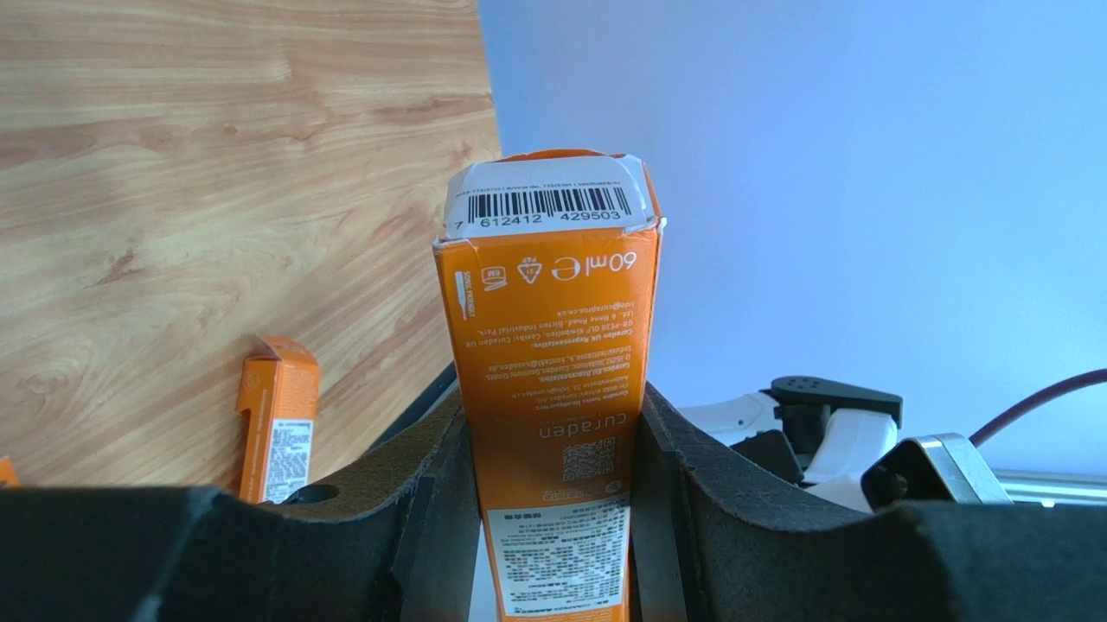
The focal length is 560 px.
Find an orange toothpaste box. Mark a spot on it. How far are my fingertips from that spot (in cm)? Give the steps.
Where the fingertips would meet: pixel (558, 388), depth: about 14.9 cm
Orange toothpaste box: pixel (547, 247), depth: about 9.1 cm
Forward = object depth - fingertip depth = 9.1 - 14.9 = -5.8 cm
Right of the fingertips: about -0.1 cm
Down from the fingertips: about -3.0 cm
Total distance = sqrt(forward^2 + right^2 + down^2) = sqrt((-5.8)^2 + (-0.1)^2 + (-3.0)^2) = 6.5 cm
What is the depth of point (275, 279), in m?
0.377
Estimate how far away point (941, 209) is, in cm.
65.4
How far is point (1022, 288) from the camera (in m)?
0.670
